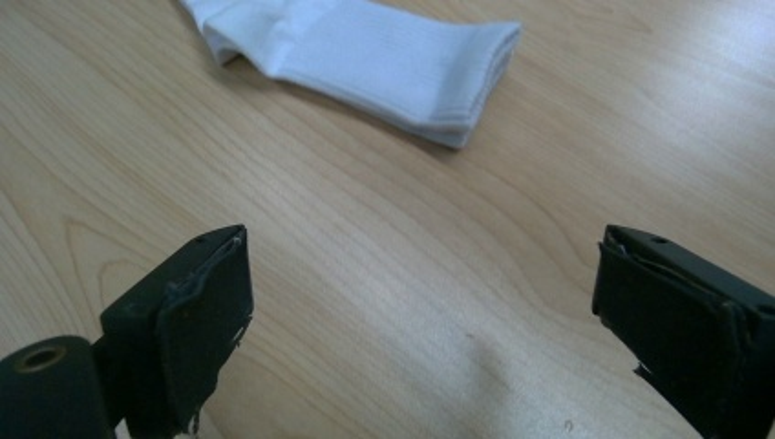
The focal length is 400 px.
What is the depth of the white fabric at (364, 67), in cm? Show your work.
True size ≈ 14.0 cm
Endpoints: (208, 44), (492, 86)
Apparent size = √((492 - 208)² + (86 - 44)²) = 287 px
Distance from the camera = focal length × true size / apparent size = 400 × 14.0 / 287 = 19.5 cm
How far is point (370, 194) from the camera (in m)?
0.17
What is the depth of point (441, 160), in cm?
18.4
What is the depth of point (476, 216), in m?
0.17
